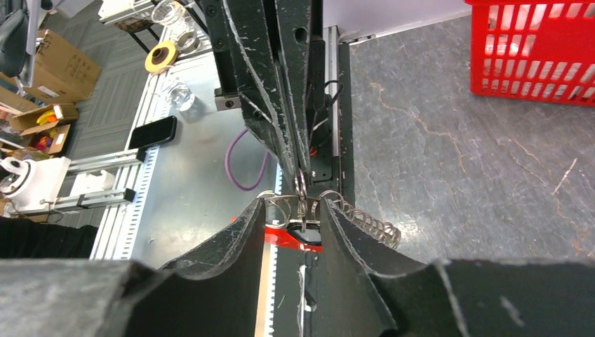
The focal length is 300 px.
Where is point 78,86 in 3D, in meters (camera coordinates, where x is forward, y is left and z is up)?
(2.515, 1.832, 0.693)

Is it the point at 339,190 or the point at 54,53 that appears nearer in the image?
the point at 339,190

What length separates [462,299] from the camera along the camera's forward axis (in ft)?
0.10

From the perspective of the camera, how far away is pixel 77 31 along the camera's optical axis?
10.667ft

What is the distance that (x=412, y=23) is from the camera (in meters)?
0.67

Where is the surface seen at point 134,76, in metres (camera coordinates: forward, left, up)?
(2.448, 1.320, 0.758)

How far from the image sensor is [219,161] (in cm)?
68.5

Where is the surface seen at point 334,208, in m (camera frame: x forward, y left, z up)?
(0.127, -0.016, -0.016)

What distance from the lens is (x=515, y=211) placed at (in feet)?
1.47

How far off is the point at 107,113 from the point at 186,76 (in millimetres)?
1908

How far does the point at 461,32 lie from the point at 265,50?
611 mm

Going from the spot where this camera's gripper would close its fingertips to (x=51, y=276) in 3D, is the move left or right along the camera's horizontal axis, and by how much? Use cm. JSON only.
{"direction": "left", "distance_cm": 2.5}

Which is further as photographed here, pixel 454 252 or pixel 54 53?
pixel 54 53

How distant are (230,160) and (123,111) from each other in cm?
202.1

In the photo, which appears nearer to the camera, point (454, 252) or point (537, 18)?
point (537, 18)

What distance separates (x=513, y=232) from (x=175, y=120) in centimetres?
75.2

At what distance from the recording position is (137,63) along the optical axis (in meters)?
2.52

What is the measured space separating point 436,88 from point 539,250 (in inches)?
12.63

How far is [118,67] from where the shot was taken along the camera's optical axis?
2.60m

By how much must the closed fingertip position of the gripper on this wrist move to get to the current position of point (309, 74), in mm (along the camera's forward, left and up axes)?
(38, -10, 76)

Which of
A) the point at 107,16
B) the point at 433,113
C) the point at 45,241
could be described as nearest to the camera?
the point at 433,113

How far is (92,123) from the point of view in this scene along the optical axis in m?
2.38

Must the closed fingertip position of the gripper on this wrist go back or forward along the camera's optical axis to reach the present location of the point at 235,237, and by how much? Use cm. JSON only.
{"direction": "back", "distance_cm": 5.4}

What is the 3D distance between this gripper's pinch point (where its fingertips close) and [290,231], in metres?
0.03

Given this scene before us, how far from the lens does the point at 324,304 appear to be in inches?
18.99

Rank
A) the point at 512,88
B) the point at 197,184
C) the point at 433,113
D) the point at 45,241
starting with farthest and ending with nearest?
1. the point at 45,241
2. the point at 197,184
3. the point at 433,113
4. the point at 512,88

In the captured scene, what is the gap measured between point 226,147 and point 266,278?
0.31m
